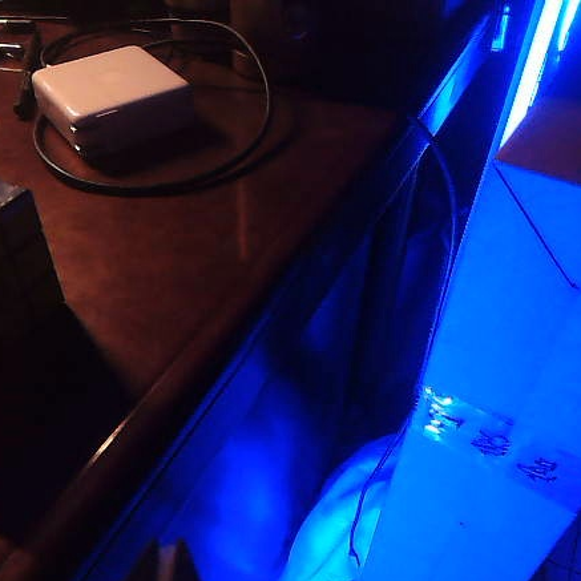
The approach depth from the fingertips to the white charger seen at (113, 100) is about 30.7 centimeters.
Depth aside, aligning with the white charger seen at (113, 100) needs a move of 6.2 centimeters left and 0.4 centimeters up.
